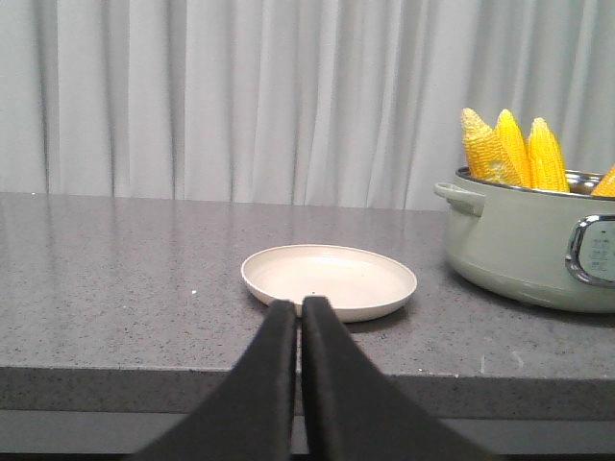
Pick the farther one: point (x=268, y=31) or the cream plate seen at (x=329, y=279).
Point (x=268, y=31).
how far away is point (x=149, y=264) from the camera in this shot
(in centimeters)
Roughly 60.5 centimeters.
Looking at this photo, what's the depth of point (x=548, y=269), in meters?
Roughly 0.490 meters.
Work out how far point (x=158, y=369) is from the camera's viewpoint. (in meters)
Roughly 0.380 meters.
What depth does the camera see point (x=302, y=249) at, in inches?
Roughly 24.2 inches.
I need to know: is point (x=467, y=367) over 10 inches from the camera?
Yes.
